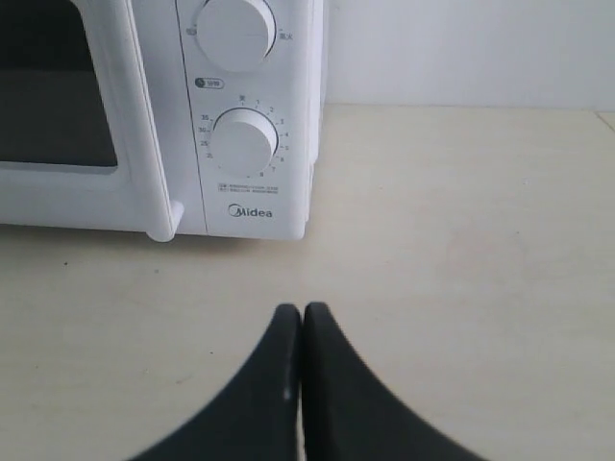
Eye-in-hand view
Query: Quick sanity check: the spot at pixel (27, 232) more than 20 centimetres out from the camera?
(A) No (B) Yes
Result: (B)
Query: So how far away from us is the spot at pixel (489, 440) in this picture?
(A) 26.2 centimetres (B) 73.5 centimetres (C) 43.8 centimetres
Result: (A)
Query: Camera distance of the dial panel at (226, 204)?
(A) 62.6 centimetres (B) 36.9 centimetres (C) 12.9 centimetres (D) 21.8 centimetres
Result: (B)
Query: Of the spot at pixel (125, 247) and the spot at pixel (532, 20), which sits deeper in the scene?
(A) the spot at pixel (532, 20) (B) the spot at pixel (125, 247)
Result: (A)
Query: Depth order question: does the white wall at (460, 47) come after the spot at pixel (241, 298) going away from the camera?
(A) No (B) Yes
Result: (B)
Query: From where the camera is, is the spot at pixel (319, 163) the more distant one compared to the spot at pixel (395, 271)?
(A) Yes (B) No
Result: (A)
Query: If I drew a straight line from the dial panel at (226, 204) to the white wall at (460, 47), how long would it be?
(A) 171.2 centimetres (B) 40.8 centimetres (C) 106.1 centimetres (D) 65.8 centimetres
Result: (B)
